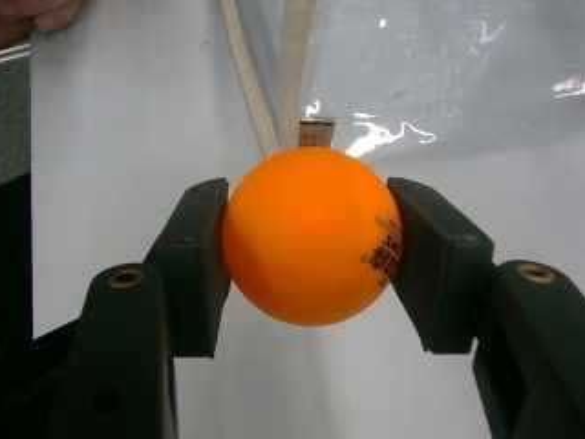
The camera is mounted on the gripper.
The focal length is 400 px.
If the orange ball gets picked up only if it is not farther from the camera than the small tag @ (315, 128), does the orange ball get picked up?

Yes.

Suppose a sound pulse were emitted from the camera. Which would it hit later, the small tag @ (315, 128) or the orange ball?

The small tag.

